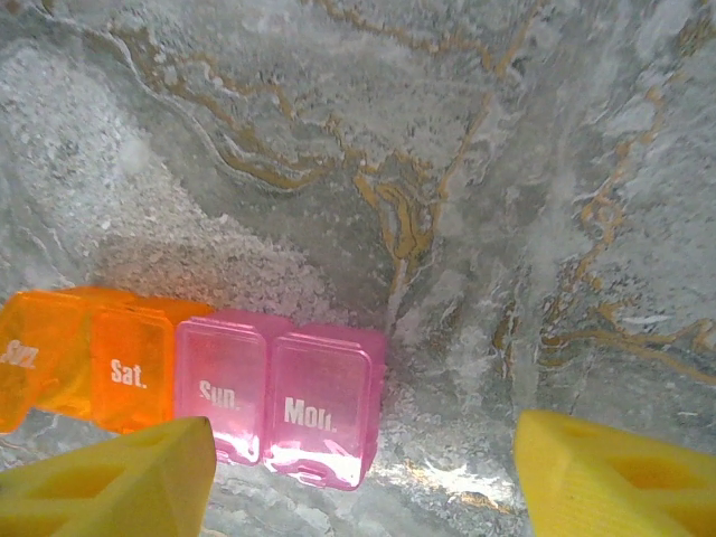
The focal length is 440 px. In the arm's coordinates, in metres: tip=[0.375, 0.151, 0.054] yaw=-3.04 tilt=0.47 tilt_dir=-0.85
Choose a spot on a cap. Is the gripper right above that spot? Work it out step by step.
Cap: at (225, 346)
Going straight down, the gripper lands at: (388, 396)
Gap right in the picture ≈ -0.043 m
Gap up in the picture ≈ 0.014 m
Picture right, in the arm's axes = (cos(yaw), sin(yaw)) = (cos(-3.04), sin(-3.04)) = (-0.995, -0.101)
Picture up, in the arm's axes = (-sin(yaw), cos(yaw)) = (0.101, -0.995)
Move = gap right × picture right + gap up × picture up = -0.043 × (-0.995, -0.101) + 0.014 × (0.101, -0.995) = (0.044, -0.010) m
Target = tip + move = (0.375, 0.151) + (0.044, -0.010) = (0.419, 0.141) m
Distance to move = √(0.044² + (-0.010)²) = 0.045 m
Lined up (within 0.02 m)? 0.045 ≥ 0.02, so no
